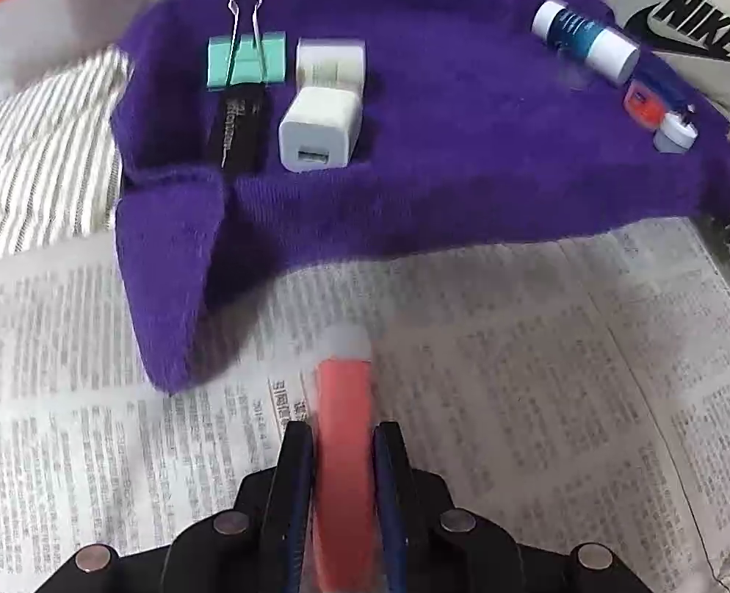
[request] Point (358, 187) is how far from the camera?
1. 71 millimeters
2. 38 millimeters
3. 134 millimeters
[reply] 3
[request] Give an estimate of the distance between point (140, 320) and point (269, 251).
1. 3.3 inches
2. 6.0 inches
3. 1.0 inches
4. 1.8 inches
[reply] 4
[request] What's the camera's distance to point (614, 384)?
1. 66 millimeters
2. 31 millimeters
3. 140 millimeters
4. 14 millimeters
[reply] 3
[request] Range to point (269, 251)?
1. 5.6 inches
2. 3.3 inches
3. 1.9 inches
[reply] 1
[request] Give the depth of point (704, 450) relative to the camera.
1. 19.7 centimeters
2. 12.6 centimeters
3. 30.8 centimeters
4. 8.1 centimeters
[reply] 2
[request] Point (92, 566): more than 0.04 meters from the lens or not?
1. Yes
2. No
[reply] 1
